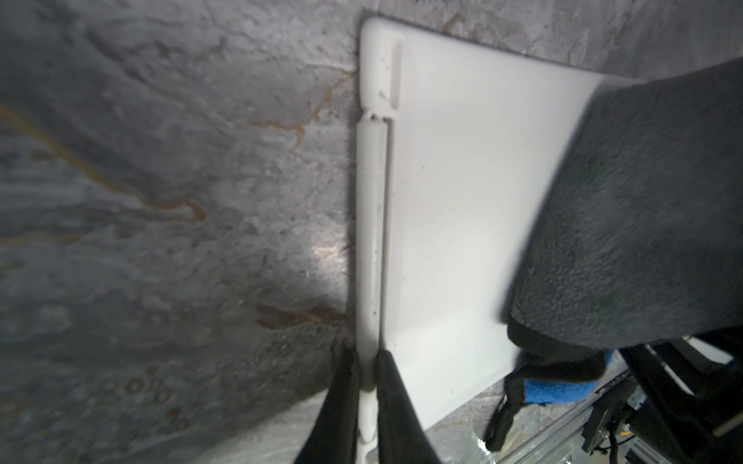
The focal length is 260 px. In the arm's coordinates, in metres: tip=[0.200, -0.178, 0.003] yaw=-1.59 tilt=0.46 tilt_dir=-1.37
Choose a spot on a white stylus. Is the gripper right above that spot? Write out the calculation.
White stylus: at (372, 241)
Where the gripper would land: (368, 370)
Gap right in the picture ≈ 0.000 m
Gap up in the picture ≈ 0.050 m
Picture right, in the arm's axes = (cos(yaw), sin(yaw)) = (cos(-1.59), sin(-1.59)) = (-0.019, -1.000)
Picture up, in the arm's axes = (-sin(yaw), cos(yaw)) = (1.000, -0.019)
Move = gap right × picture right + gap up × picture up = 0.000 × (-0.019, -1.000) + 0.050 × (1.000, -0.019) = (0.050, -0.001) m
Target = tip + move = (0.200, -0.178) + (0.050, -0.001) = (0.250, -0.179) m
Distance to move = √(0.050² + (-0.001)²) = 0.050 m
Lined up (within 0.02 m)? 0.050 ≥ 0.02, so no
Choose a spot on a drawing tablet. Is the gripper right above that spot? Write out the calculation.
Drawing tablet: at (450, 201)
Where the gripper would land: (368, 370)
Gap right in the picture ≈ 0.031 m
Gap up in the picture ≈ 0.056 m
Picture right, in the arm's axes = (cos(yaw), sin(yaw)) = (cos(-1.59), sin(-1.59)) = (-0.019, -1.000)
Picture up, in the arm's axes = (-sin(yaw), cos(yaw)) = (1.000, -0.019)
Move = gap right × picture right + gap up × picture up = 0.031 × (-0.019, -1.000) + 0.056 × (1.000, -0.019) = (0.055, -0.032) m
Target = tip + move = (0.200, -0.178) + (0.055, -0.032) = (0.255, -0.210) m
Distance to move = √(0.055² + (-0.032)²) = 0.064 m
Lined up (within 0.02 m)? 0.064 ≥ 0.02, so no
